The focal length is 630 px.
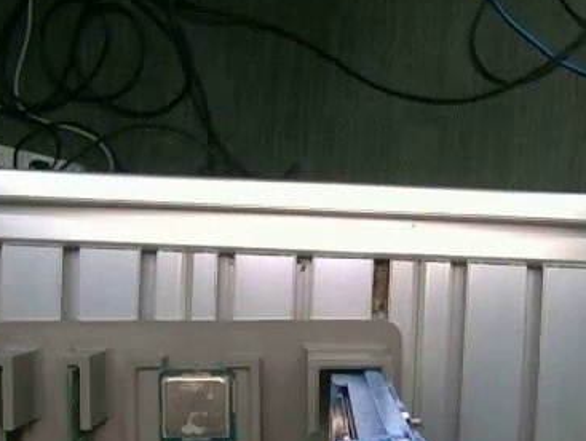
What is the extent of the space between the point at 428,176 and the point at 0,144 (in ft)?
2.56

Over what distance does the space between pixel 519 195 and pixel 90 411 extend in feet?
0.78

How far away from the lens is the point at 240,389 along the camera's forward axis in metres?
0.30

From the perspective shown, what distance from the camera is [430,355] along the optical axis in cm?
31.8

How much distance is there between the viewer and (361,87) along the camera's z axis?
3.839ft

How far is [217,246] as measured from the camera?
328 millimetres

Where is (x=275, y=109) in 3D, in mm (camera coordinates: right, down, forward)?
(-30, -197, 1173)

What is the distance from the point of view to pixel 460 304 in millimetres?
321

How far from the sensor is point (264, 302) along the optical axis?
324 millimetres

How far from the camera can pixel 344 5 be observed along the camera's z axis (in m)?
1.19

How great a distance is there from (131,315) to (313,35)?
3.100 feet

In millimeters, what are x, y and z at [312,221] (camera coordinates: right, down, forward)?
(10, 1, 327)

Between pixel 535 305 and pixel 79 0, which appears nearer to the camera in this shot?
pixel 535 305

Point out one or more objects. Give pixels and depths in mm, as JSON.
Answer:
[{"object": "processor chip", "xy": [195, 408], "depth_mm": 300}]

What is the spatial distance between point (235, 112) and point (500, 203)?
35.37 inches

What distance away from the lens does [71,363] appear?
0.964 ft

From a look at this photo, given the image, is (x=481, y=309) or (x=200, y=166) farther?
(x=200, y=166)

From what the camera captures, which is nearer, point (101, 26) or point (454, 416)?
point (454, 416)
